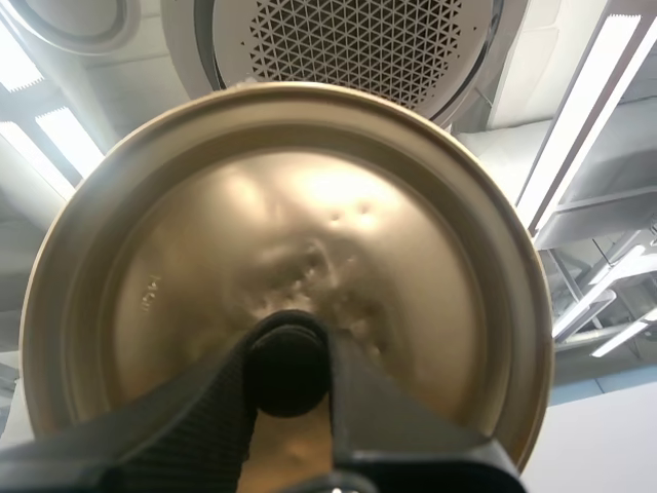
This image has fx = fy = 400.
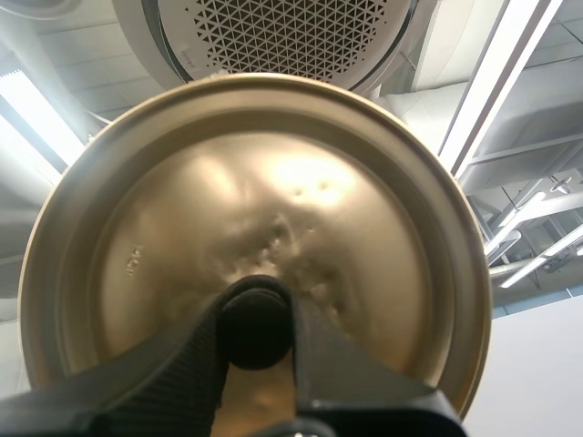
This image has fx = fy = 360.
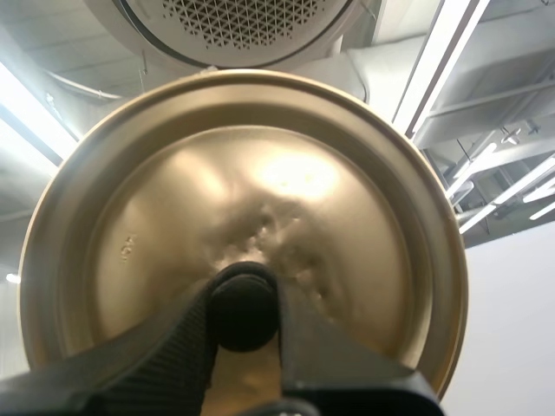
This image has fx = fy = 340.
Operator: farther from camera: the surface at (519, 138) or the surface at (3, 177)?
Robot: surface at (519, 138)
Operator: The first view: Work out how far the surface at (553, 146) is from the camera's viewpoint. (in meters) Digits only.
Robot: 1.45
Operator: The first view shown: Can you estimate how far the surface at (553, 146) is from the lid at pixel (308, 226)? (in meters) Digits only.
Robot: 1.58
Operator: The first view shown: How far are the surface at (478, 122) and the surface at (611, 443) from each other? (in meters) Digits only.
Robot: 1.58
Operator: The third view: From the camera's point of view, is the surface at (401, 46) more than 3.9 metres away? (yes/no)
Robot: No.
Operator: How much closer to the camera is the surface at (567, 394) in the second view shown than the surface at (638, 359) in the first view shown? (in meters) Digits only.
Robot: 3.49
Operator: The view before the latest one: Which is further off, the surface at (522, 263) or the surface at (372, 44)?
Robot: surface at (522, 263)
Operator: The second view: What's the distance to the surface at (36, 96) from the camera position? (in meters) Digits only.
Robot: 1.09
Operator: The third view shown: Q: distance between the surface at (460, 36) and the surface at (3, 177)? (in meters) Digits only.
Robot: 2.13
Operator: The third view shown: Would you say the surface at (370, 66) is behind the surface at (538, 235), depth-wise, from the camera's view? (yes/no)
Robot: Yes.
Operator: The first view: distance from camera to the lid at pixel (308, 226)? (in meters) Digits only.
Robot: 0.14
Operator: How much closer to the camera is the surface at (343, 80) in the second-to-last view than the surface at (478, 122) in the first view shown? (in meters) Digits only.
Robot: 0.71
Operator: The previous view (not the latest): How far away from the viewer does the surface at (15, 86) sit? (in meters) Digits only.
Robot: 1.04
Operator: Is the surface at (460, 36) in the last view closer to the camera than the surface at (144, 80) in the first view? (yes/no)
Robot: Yes.
